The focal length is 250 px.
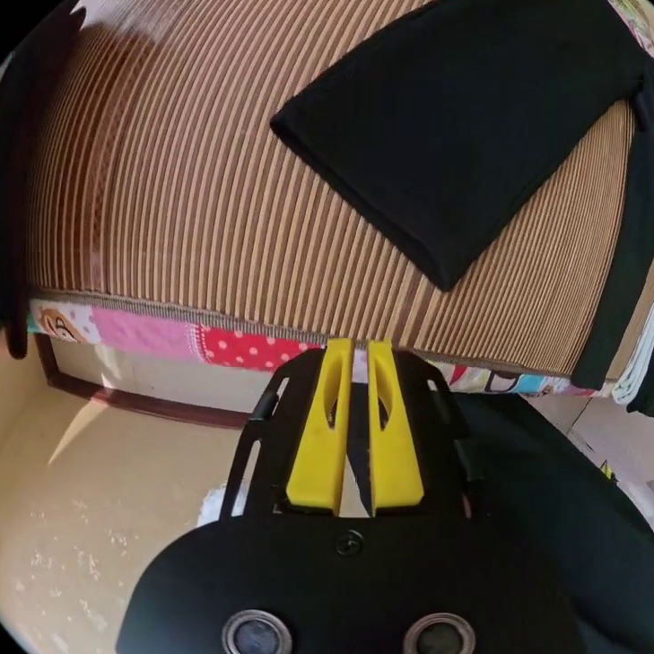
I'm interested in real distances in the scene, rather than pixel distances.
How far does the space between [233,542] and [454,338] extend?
11.06 inches

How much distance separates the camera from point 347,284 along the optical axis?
231 mm

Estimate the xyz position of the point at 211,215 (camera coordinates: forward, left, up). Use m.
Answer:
(0.199, 0.103, 0.098)

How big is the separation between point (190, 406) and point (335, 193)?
1.303 metres

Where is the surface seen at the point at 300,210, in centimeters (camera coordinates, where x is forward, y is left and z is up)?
(20.4, 2.4, 9.9)

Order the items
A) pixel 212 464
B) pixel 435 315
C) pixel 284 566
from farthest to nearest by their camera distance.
1. pixel 212 464
2. pixel 435 315
3. pixel 284 566

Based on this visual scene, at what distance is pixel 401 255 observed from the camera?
225 mm

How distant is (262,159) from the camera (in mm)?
186

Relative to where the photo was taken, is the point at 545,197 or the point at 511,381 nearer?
the point at 545,197

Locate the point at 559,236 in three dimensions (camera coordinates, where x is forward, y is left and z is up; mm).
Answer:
(226, -297, 127)

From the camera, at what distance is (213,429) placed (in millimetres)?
1090

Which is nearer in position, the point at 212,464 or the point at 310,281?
the point at 310,281

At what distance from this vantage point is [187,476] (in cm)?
82.7

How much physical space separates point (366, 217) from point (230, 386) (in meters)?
1.096

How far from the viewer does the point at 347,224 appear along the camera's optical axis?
21.1cm

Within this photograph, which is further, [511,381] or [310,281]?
[511,381]

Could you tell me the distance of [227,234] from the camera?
206mm

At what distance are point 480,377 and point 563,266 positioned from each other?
205mm

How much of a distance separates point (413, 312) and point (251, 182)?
0.643 ft

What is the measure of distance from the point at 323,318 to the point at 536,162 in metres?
0.292

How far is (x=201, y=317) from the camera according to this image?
23.3cm

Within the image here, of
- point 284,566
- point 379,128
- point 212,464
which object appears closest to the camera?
point 284,566

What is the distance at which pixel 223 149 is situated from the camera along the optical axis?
0.582ft
